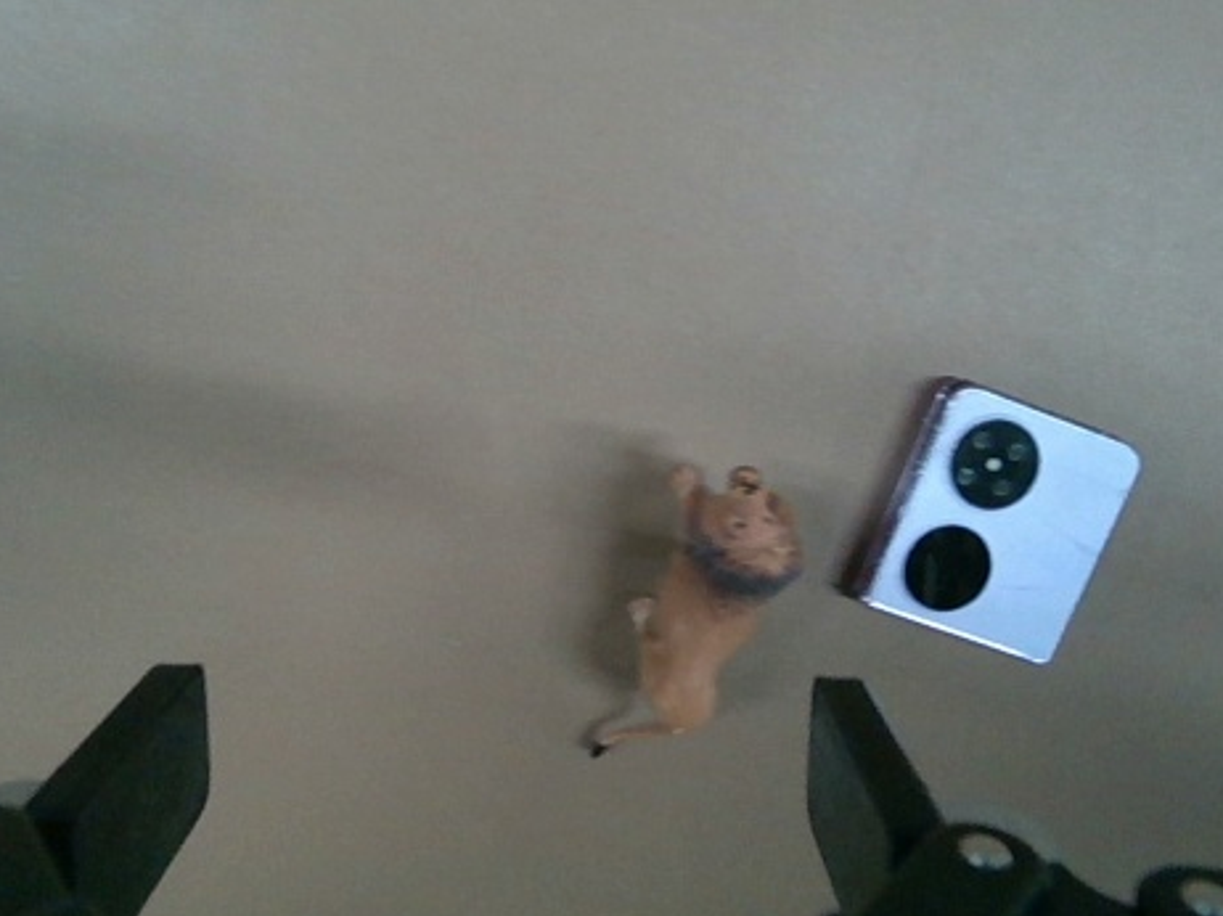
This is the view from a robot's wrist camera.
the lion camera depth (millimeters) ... 305
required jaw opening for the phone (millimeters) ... 76
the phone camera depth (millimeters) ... 352
